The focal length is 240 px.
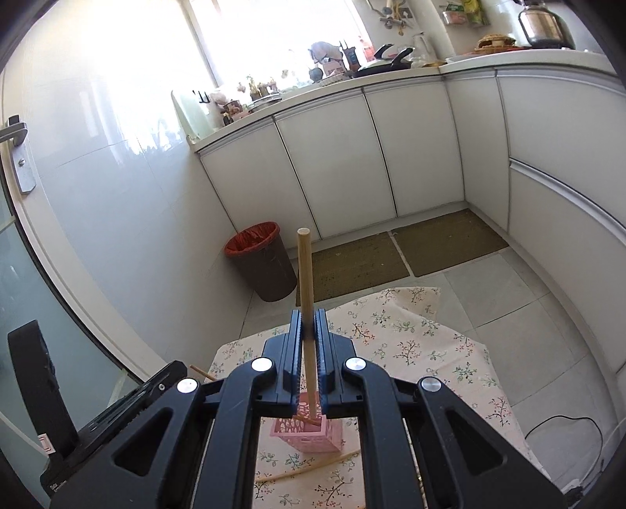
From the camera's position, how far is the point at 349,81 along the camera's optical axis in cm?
79.0

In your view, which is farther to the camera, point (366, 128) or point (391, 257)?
point (391, 257)

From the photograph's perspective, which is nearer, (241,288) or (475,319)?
(475,319)

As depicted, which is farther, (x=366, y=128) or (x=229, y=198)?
(x=229, y=198)

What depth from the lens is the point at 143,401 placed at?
9.8 cm

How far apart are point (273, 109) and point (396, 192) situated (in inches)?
26.70

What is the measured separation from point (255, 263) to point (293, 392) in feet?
3.03

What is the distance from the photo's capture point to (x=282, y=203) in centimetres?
112.8

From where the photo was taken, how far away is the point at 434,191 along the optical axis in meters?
1.06

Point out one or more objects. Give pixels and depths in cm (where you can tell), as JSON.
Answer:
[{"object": "pale wooden chopstick", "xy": [306, 297]}, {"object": "pink perforated plastic holder", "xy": [310, 435], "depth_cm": 24.4}, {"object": "red liner", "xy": [253, 240]}, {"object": "floral tablecloth", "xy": [410, 347], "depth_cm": 40.8}]

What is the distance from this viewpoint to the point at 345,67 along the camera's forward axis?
110.3 cm

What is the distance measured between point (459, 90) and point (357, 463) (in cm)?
122.7

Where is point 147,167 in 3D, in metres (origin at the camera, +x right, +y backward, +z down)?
(-0.561, -0.660, -0.317)

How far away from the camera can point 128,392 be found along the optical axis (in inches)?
12.73

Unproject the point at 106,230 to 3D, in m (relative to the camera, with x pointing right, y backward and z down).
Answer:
(-0.538, -0.471, -0.076)

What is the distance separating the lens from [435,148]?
0.93m

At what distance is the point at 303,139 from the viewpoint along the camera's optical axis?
95.1 cm

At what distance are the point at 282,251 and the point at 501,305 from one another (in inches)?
35.58
